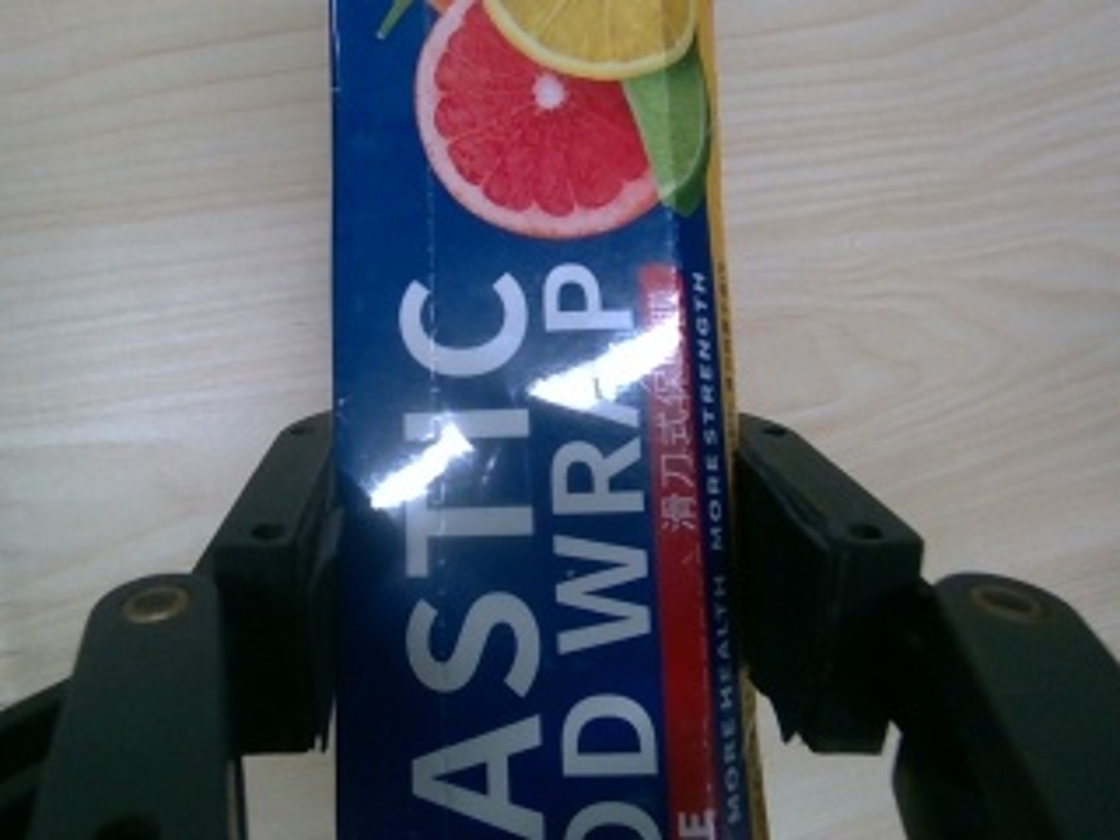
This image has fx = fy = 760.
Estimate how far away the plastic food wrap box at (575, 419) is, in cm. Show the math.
Real size ≈ 4.4 cm
Edges: (333, 421), (736, 418)
Size in pixels = sqrt((736 - 333)^2 + (421 - 418)^2) = 403 px
Distance from the camera = focal length * real size / size in pixels = 760 * 4.4 / 403 = 8.3 cm
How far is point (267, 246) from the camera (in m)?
0.212
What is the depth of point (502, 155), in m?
0.084
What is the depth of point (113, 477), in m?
0.199
